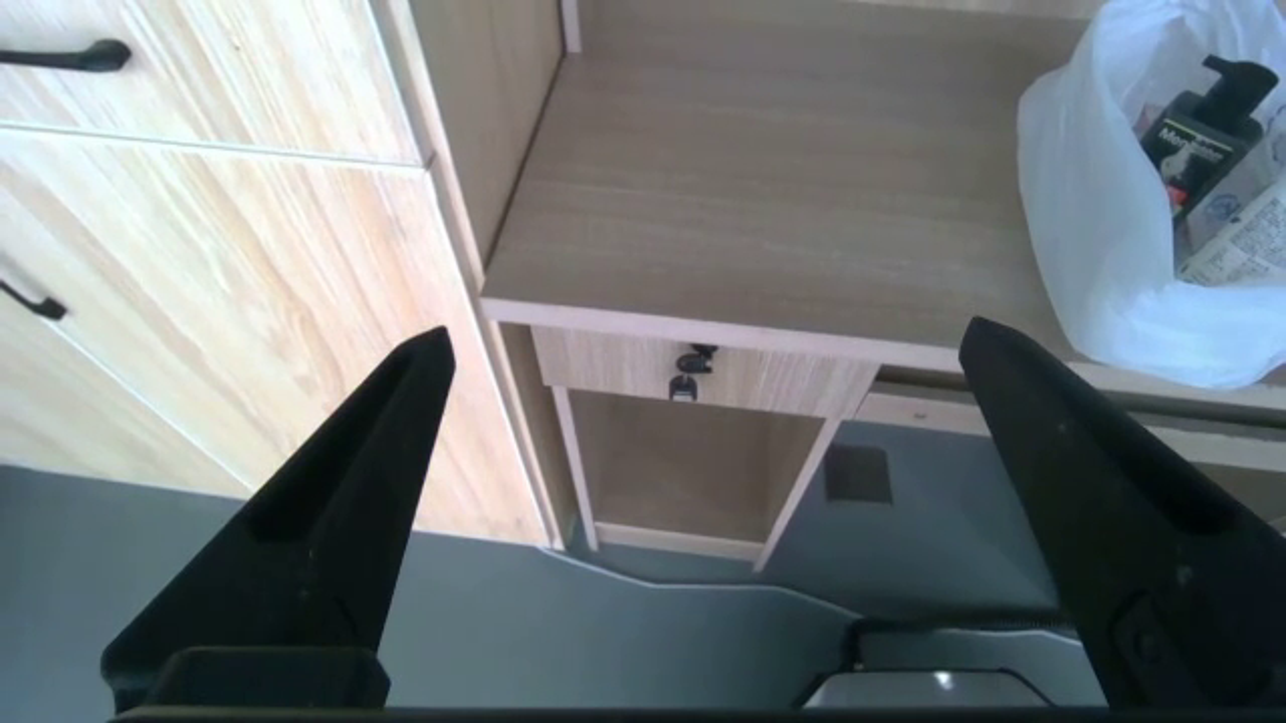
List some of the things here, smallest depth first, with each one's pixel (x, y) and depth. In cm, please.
1. light wooden cabinet: [304, 77]; 37.0 cm
2. white plastic bag: [1098, 209]; 43.2 cm
3. black pump bottle: [1196, 141]; 47.8 cm
4. light wooden cabinet: [242, 296]; 56.1 cm
5. light wooden cabinet: [63, 412]; 89.3 cm

